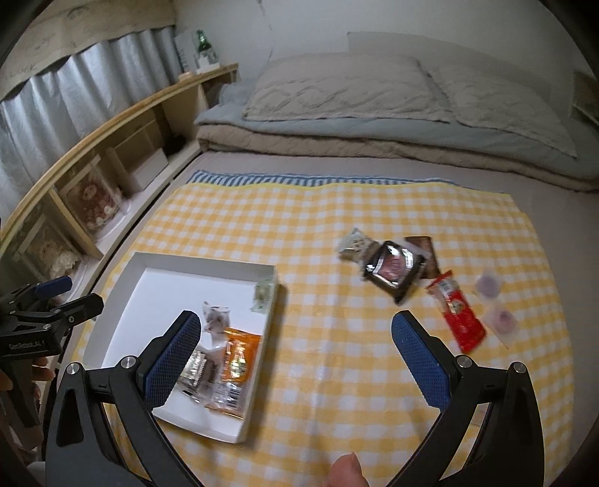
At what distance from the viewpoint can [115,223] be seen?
54.1 cm

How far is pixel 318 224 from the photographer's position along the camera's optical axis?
0.465 meters

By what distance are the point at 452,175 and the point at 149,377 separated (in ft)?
2.406

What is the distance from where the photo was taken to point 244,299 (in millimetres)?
368

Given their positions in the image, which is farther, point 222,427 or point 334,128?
point 334,128

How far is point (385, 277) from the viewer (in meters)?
0.333

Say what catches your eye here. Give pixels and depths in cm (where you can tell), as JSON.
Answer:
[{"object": "yellow checked cloth", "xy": [337, 360], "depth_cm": 28.4}, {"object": "orange packet", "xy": [238, 356], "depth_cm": 27.8}, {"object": "greenish wrapped sweet", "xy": [264, 294]}, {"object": "pale wrapped sweet", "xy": [354, 244], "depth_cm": 37.8}, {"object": "white box", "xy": [150, 262], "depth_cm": 41.8}, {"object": "red packet", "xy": [457, 317], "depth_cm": 25.9}]

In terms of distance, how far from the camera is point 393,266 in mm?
333

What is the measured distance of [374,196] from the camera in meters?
0.482

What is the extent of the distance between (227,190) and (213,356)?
16.77 inches

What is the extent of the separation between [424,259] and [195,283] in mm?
397

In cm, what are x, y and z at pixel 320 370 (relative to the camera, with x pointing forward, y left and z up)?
(27.8, -3.5, -16.7)

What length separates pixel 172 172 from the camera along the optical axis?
68.9 cm

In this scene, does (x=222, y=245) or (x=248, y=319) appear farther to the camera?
(x=222, y=245)

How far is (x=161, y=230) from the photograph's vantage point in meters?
0.500

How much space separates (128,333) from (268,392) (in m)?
0.283

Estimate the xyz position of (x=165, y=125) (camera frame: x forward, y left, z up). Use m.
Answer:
(0.843, 0.593, 0.555)

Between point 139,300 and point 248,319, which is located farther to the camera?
point 139,300
